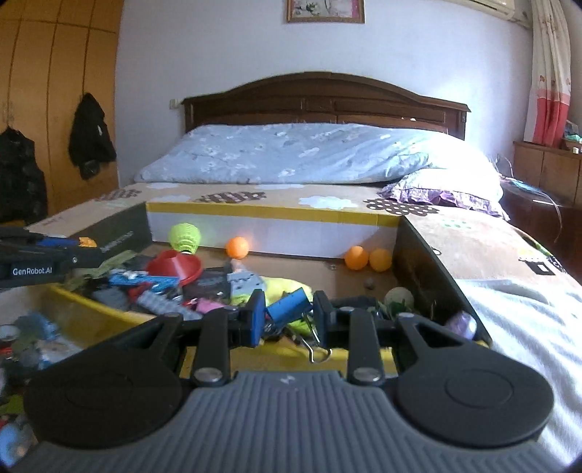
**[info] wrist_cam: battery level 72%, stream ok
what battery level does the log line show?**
the log shows a battery level of 72%.

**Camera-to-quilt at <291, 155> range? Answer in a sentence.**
Its depth is about 52.0 in.

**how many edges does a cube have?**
a cube has 12 edges.

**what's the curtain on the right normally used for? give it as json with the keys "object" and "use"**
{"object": "curtain", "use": "covering a window or doorway to block light and give privacy"}

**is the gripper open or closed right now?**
the gripper is open, with a gap between its two black fingers.

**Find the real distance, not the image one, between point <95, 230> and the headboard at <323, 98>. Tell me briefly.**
67.4 in

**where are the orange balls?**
the orange balls are in the big open box with the other bits and pieces.

